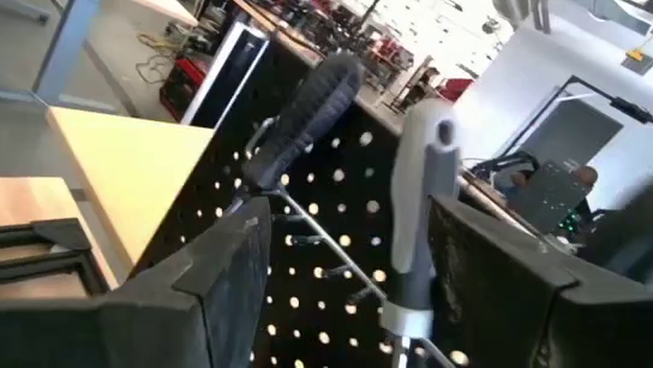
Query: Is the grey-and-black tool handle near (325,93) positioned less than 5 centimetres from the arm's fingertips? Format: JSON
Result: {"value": false}
